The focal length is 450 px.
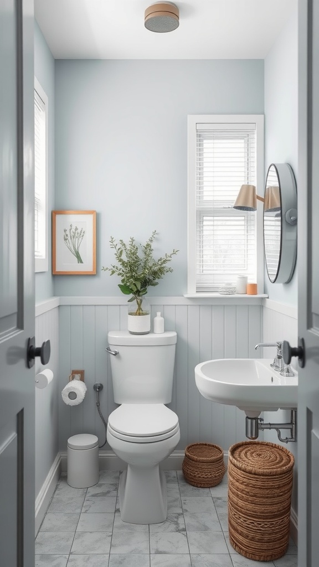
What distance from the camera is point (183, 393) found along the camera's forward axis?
115 inches

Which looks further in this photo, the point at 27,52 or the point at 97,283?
the point at 97,283

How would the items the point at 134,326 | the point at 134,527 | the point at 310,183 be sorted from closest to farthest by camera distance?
the point at 310,183 → the point at 134,527 → the point at 134,326

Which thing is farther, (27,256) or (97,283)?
(97,283)

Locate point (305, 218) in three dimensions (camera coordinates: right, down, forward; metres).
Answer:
(0.38, -0.17, 1.16)

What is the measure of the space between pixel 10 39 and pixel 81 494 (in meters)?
2.37

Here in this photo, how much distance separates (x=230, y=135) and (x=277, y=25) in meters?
0.67

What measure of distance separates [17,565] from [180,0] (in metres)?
2.41

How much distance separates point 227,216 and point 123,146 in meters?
0.81

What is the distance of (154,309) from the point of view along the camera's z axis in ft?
9.56

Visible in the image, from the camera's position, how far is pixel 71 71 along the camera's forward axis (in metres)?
2.86

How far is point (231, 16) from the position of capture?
7.75 feet

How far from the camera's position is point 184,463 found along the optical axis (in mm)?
2773

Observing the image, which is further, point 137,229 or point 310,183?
point 137,229

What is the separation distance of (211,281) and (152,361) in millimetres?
666

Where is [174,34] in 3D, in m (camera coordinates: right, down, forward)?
(0.08, -1.41, 2.55)

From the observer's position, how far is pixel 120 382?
8.95 ft

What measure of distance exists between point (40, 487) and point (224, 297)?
4.93 feet

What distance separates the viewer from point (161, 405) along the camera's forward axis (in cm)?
266

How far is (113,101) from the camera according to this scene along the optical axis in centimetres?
288

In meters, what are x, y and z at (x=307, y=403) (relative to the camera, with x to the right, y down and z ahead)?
(0.38, 0.31, 1.16)

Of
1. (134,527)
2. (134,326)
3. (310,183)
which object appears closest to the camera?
(310,183)

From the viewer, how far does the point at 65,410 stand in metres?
2.92
